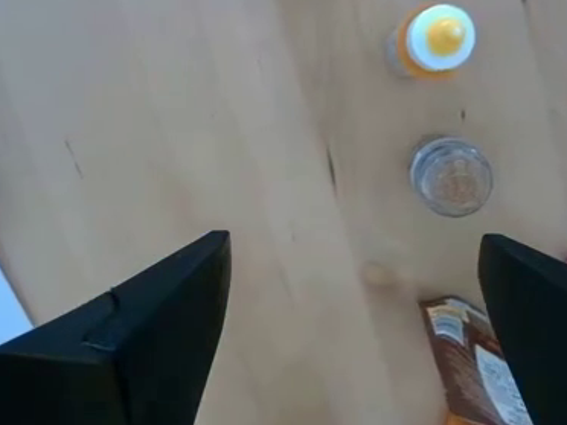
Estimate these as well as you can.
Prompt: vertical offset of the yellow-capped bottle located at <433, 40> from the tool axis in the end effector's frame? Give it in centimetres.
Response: up 3.5

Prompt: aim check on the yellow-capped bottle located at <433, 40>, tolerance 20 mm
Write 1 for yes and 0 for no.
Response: 0

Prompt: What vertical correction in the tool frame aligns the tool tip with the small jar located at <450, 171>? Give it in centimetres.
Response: down 3.3

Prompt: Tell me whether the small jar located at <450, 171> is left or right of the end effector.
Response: right

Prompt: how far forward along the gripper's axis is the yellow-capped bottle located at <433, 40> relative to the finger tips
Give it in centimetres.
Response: 11.3

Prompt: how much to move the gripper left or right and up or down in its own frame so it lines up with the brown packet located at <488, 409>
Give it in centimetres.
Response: right 7.3, down 12.6

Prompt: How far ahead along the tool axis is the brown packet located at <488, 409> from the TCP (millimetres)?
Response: 78

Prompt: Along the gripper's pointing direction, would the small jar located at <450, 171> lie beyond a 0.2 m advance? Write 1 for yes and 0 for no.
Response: 0

